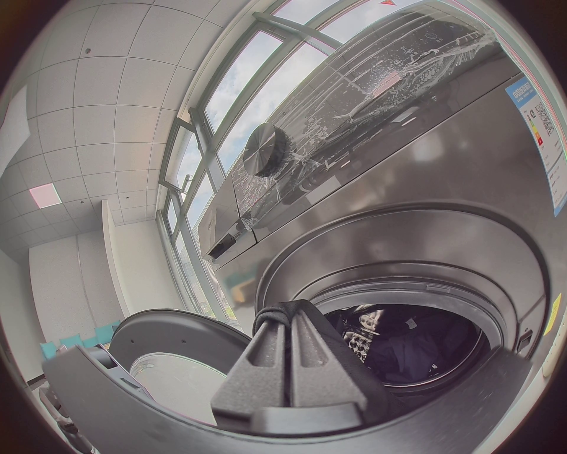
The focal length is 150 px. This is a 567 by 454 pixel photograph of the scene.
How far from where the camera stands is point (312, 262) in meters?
0.168

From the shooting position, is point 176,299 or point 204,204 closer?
point 204,204

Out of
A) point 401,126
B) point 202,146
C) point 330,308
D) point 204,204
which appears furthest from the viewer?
point 204,204

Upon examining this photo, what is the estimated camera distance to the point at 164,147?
74.38 inches

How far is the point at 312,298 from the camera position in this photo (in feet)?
0.579

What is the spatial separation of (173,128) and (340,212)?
2.603m

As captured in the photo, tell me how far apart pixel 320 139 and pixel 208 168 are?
167.4cm

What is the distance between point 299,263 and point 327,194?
89mm

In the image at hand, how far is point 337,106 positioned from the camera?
102mm

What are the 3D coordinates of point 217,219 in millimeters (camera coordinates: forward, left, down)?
(256, 116, -12)

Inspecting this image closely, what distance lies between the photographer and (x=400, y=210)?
0.329 ft

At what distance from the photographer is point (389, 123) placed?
8.5 centimetres

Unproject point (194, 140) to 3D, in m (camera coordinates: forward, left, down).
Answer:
(1.801, 1.260, -1.218)

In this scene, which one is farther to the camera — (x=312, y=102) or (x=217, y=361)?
(x=217, y=361)

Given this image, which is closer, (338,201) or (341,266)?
(338,201)

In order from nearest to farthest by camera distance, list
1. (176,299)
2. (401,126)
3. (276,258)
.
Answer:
(401,126)
(276,258)
(176,299)

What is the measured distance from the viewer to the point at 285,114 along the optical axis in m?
0.142

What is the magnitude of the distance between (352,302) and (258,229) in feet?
0.453

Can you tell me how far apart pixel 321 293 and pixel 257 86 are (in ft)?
5.316

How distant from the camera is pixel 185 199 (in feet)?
7.472

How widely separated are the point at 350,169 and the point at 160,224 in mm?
4212

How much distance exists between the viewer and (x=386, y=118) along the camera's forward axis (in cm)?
8.4

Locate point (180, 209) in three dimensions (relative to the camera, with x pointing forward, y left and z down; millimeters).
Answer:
(2499, 1912, -311)
